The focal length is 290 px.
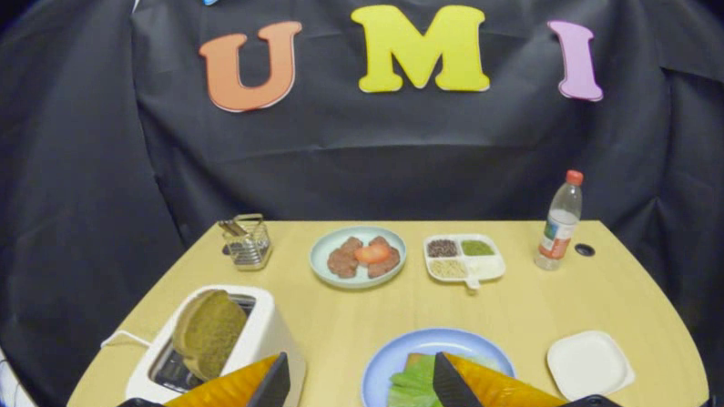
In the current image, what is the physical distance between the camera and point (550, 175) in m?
0.775

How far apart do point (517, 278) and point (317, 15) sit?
35.80 inches

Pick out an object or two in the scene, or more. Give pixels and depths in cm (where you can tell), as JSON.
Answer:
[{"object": "metal holder", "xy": [249, 241], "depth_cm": 57.4}, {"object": "leafy greens", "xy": [414, 398], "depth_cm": 26.6}, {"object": "brown bread slice", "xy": [209, 332], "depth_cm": 21.0}, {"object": "water bottle", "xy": [560, 222]}, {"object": "small white tray", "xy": [588, 362], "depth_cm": 26.8}, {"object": "blue plate", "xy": [389, 361], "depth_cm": 34.3}]

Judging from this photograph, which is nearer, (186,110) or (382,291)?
(382,291)

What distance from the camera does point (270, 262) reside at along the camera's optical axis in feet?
2.073

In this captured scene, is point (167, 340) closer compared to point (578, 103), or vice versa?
point (167, 340)

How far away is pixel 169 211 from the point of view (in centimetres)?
89.6

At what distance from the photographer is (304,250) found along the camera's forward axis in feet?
2.199

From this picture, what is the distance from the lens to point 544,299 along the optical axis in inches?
17.15

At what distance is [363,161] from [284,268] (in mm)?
406

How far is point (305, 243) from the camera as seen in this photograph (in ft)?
2.307

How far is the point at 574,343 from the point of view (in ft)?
1.030

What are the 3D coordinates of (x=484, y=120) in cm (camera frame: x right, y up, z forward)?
(33.6, 27.4, 74.2)

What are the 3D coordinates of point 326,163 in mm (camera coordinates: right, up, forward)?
(-102, 133, 835)

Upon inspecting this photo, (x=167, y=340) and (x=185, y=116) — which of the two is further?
(x=185, y=116)

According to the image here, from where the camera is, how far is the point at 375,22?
65.6cm

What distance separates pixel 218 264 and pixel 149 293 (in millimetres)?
199

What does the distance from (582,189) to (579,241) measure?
298 millimetres
